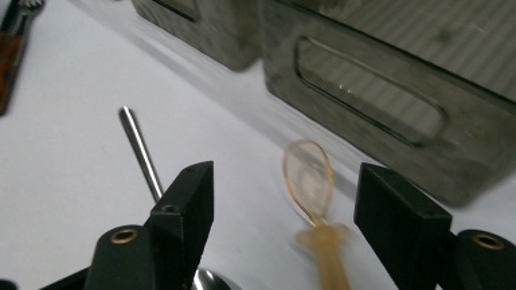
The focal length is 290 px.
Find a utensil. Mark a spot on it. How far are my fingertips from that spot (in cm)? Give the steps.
Where the fingertips would meet: at (279, 178), depth ≈ 11.2 cm
Utensil: at (307, 167), depth ≈ 18.1 cm
Ahead = object depth - fingertip depth = 18.1 - 11.2 = 6.9 cm
Right of the fingertips ≈ 2.2 cm
Down from the fingertips ≈ -0.3 cm
Straight-line distance = √(ahead² + right² + down²) = √(6.9² + 2.2² + (-0.3)²) = 7.2 cm
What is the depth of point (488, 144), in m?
0.12
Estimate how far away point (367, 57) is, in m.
0.13
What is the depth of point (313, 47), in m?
0.15
